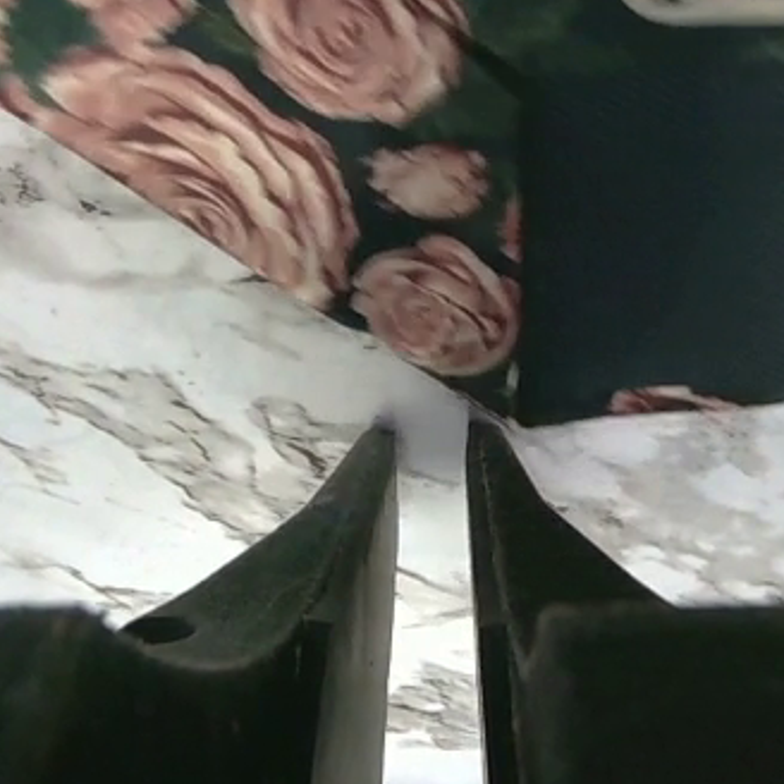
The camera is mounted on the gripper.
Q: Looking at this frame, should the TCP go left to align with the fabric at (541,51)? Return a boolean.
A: False
